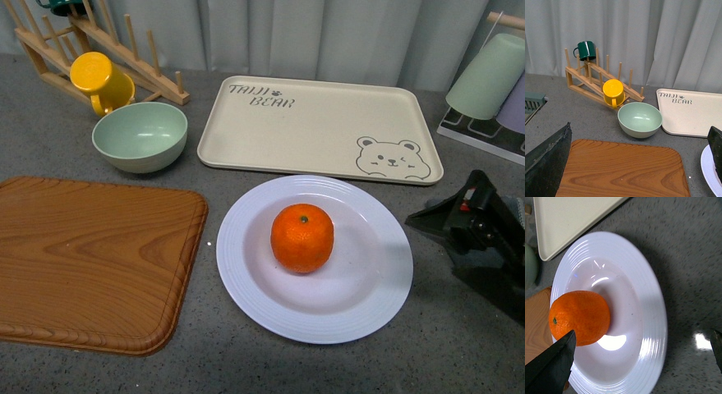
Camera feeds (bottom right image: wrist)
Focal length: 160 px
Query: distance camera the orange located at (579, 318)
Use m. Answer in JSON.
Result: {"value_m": 0.177}
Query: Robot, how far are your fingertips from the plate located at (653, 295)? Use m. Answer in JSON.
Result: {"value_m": 0.060}
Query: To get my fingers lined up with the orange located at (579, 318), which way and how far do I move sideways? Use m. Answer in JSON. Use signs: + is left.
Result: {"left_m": 0.059}
